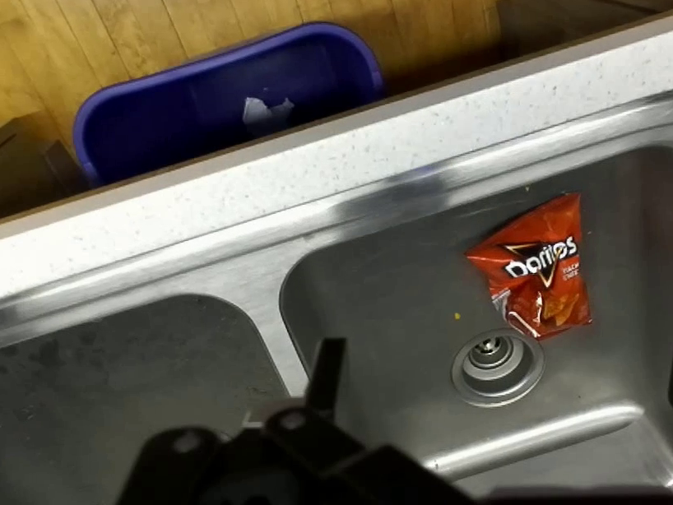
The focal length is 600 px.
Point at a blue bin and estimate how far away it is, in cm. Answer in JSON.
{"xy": [195, 115], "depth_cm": 99.3}
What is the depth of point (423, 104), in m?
0.42
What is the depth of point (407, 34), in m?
1.19
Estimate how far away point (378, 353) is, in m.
0.67
